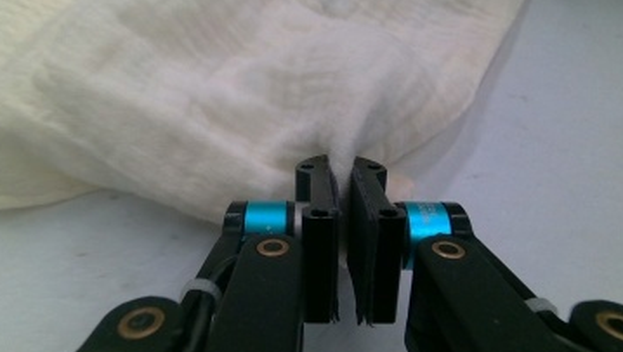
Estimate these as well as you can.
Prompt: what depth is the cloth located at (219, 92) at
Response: about 115 mm

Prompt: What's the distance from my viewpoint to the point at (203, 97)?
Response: about 112 mm

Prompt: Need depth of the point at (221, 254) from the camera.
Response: about 77 mm

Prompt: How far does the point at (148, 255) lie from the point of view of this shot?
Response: about 112 mm

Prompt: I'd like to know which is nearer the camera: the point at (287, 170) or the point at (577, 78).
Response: the point at (287, 170)

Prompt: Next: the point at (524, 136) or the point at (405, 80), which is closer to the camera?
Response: the point at (405, 80)

